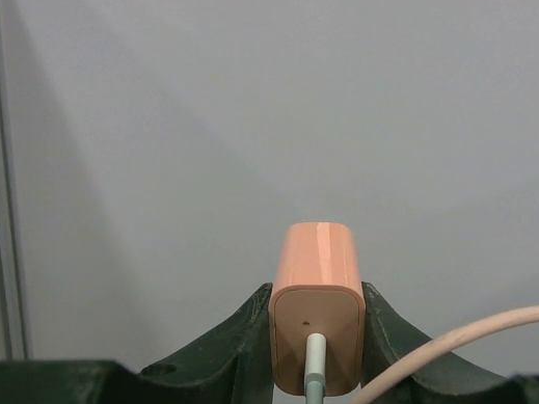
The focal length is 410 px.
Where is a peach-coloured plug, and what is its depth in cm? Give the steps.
Pixel: (317, 318)
Edges: (268, 309), (365, 309)
Span in pixels = 365 − 268 = 97 px
Real span ≈ 2.8 cm
Distance = focal length × real span / span in pixels = 410 × 2.8 / 97 = 11.8 cm
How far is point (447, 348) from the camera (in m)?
0.079
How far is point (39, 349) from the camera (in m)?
0.649
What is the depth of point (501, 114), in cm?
52.0
